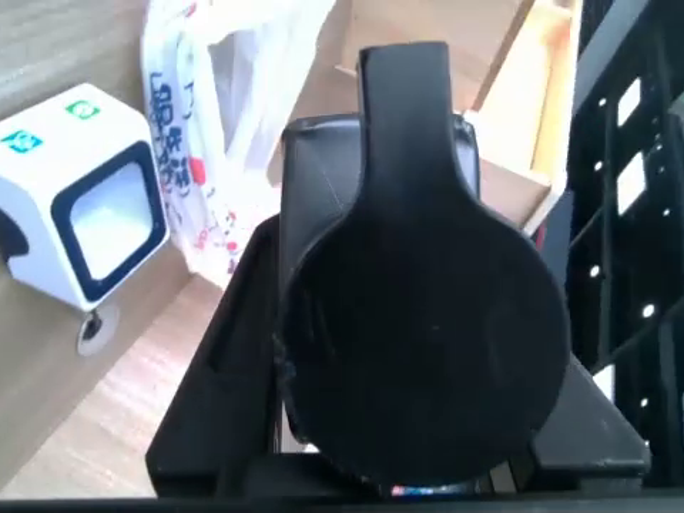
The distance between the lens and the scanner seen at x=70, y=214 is 27 centimeters.
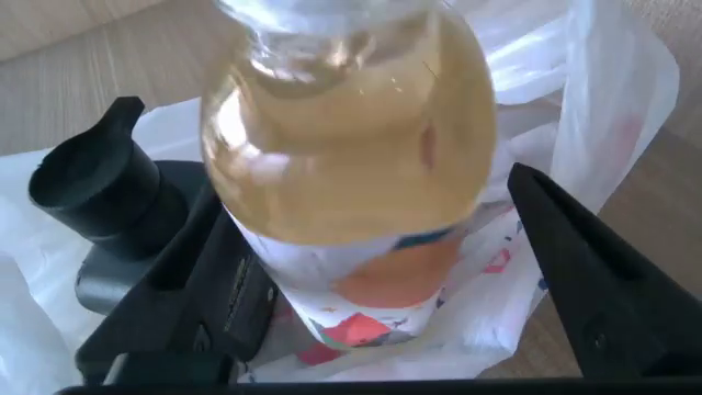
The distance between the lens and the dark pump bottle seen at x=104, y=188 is 10 centimeters.
